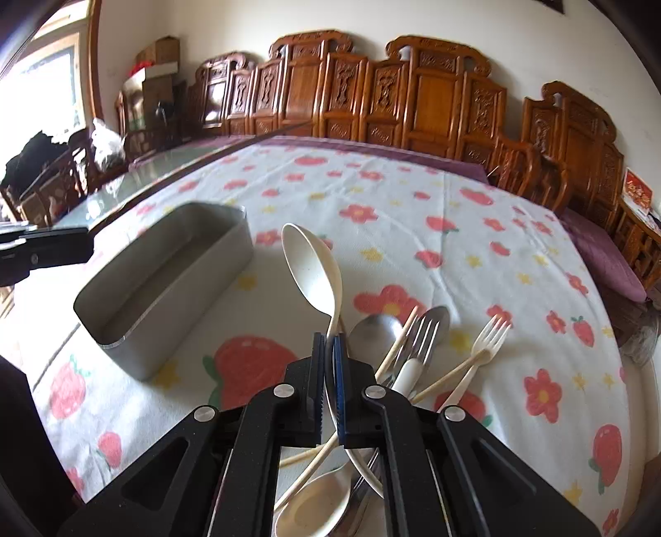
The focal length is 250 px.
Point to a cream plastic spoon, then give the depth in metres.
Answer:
[312, 268], 0.164 metres

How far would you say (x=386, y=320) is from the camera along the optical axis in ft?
0.671

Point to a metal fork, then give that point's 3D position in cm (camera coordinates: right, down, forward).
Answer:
(417,343), at (7.0, 5.1, 19.1)

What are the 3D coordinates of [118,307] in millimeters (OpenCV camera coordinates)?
(-248, 33, 223)

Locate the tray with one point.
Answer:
(165, 281)

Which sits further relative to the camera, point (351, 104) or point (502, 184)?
point (351, 104)

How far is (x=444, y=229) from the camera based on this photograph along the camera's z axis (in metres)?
0.346

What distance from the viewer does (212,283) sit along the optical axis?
22.8 cm

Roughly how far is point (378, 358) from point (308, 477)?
104 mm

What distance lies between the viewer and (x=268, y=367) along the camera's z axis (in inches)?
7.52

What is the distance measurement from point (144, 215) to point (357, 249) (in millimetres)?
415

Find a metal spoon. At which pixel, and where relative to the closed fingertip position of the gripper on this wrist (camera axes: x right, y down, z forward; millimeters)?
(373, 329), offset (35, 5, 72)

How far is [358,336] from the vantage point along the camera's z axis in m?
0.202

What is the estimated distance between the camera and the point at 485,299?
24.4cm

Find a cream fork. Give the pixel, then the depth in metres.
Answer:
[486, 338], 0.198 metres

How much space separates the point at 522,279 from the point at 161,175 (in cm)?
85.1

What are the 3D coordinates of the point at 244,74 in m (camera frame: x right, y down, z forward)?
(-0.543, -1.308, 1.176)

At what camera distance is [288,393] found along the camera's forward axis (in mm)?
77

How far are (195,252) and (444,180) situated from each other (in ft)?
1.697

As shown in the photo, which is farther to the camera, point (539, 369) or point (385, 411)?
point (539, 369)

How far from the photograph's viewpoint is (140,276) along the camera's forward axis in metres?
0.251
